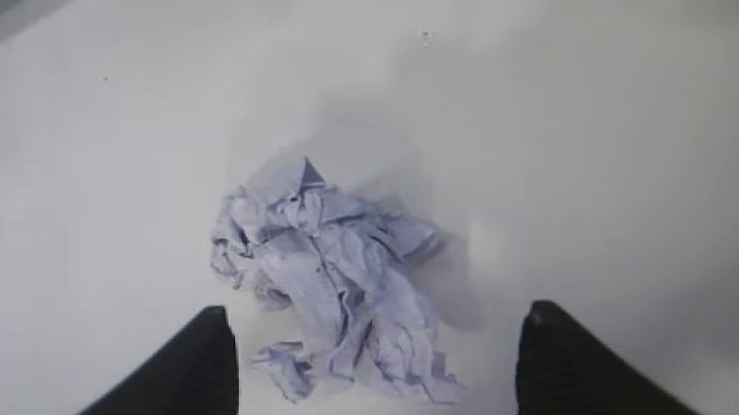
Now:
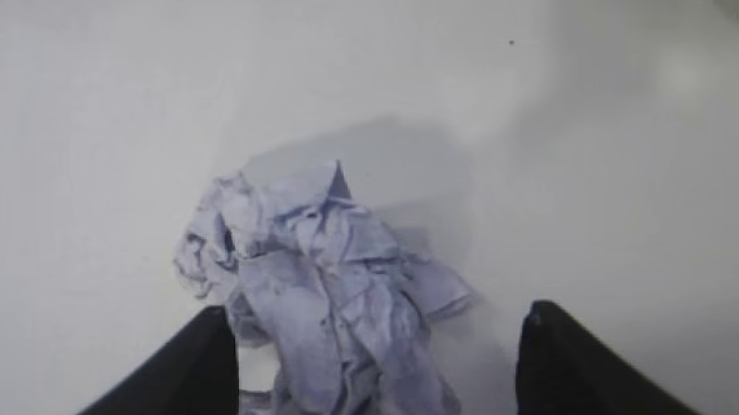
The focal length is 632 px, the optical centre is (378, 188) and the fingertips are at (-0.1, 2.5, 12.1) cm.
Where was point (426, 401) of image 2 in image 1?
[407, 307]
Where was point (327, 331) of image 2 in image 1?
[323, 275]
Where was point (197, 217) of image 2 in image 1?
[217, 226]
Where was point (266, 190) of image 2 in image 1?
[256, 189]
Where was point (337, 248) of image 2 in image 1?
[315, 216]
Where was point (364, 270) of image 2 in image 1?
[337, 226]
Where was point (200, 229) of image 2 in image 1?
[221, 233]
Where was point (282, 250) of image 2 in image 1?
[283, 232]
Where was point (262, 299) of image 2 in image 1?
[275, 267]
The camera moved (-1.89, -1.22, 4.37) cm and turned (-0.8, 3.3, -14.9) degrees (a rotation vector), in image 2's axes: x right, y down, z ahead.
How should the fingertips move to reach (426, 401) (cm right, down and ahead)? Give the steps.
In image 1: (407, 307)
Lens distortion: small
Without the rotation = (407, 307) rotated by (0.8, -3.3, 14.9) degrees = (341, 297)
Parallax in y = 297 - 401 = -104 px
Pixels from centre = 297 - 188 = 109 px
Depth = (focal length × move down - pixels from centre × move ahead) / parallax = (632 × (-1.22) - 109 × 4.37) / (-104) = (-771.04 - 476.33) / (-104) = -1247.37 / (-104) = 12.0 cm
Right of the camera = (x - centre x) × depth / focal length = (426 - 378) × 12.0 / 632 = 0.9 cm
Down from the camera = (y - centre y) × depth / focal length = (401 - 188) × 12.0 / 632 = 4.0 cm
Offset = (right, down, depth) - fingertips = (0.9, 4.0, 12.0) - (-0.1, 2.5, 12.1) = (1.0, 1.5, -0.1) cm
Would the fingertips close on that exact spot? maybe
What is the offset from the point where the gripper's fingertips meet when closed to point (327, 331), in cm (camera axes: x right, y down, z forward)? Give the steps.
In image 1: (323, 275)
Lens distortion: small
Without the rotation = (323, 275) rotated by (0.8, -3.3, 14.9) degrees = (267, 245)
Parallax in y = 245 - 331 = -86 px
Pixels from centre = 245 - 188 = 57 px
Depth = (focal length × move down - pixels from centre × move ahead) / parallax = (632 × (-1.22) - 57 × 4.37) / (-86) = (-771.04 - 249.09) / (-86) = -1020.13 / (-86) = 11.9 cm
Right of the camera = (x - centre x) × depth / focal length = (327 - 378) × 11.9 / 632 = -1.0 cm
Down from the camera = (y - centre y) × depth / focal length = (331 - 188) × 11.9 / 632 = 2.7 cm
Offset = (right, down, depth) - fingertips = (-1.0, 2.7, 11.9) - (-0.1, 2.5, 12.1) = (-0.9, 0.2, -0.2) cm
Would the fingertips close on that exact spot? yes
